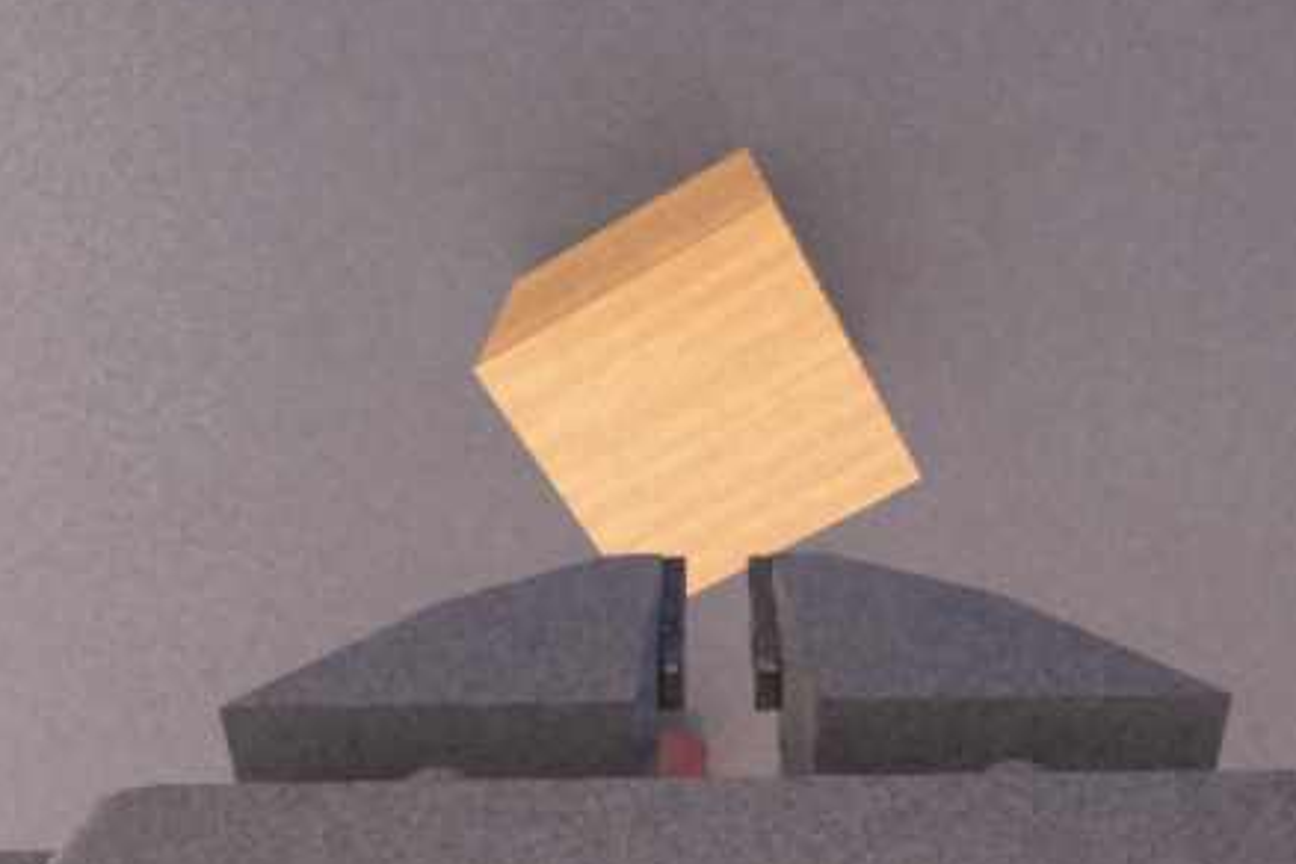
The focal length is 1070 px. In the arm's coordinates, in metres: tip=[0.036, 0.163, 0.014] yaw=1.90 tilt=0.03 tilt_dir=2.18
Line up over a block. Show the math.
Block: at (693, 383)
Spot straight below the gripper: (702, 423)
Error right in the image ≈ -0.001 m
Error up in the image ≈ 0.007 m
Image right, in the arm's axes = (cos(yaw), sin(yaw)) = (cos(1.90), sin(1.90)) = (-0.323, 0.946)
Image up, in the arm's axes = (-sin(yaw), cos(yaw)) = (-0.946, -0.323)
Move = error right × image right + error up × image up = -0.001 × (-0.323, 0.946) + 0.007 × (-0.946, -0.323) = (-0.006, -0.003) m
Goal = tip + move = (0.036, 0.163) + (-0.006, -0.003) = (0.030, 0.160) m
Distance to move = √((-0.006)² + (-0.003)²) = 0.007 m
Lined up already (within 0.02 m)? 0.007 < 0.02, so yes
